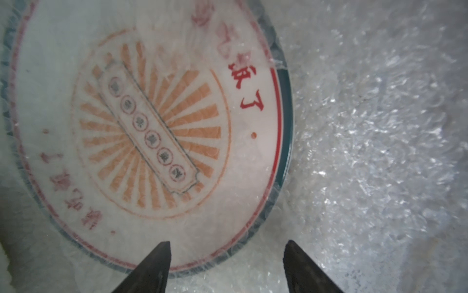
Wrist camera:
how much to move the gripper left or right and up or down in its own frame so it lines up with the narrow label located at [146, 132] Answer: It's 5.3 centimeters to the left and 5.0 centimeters up.
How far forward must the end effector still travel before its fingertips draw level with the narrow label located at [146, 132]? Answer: Something like 3.4 centimeters.
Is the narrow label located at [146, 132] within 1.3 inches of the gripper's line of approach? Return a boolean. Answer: false
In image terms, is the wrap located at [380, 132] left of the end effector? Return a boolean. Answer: false
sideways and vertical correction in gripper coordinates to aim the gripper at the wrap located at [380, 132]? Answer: To line the gripper up with the wrap located at [380, 132] in its own frame, it should move 7.7 centimeters to the right and 5.7 centimeters up.
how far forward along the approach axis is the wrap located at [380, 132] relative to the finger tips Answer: I'd say 1.6 centimeters.
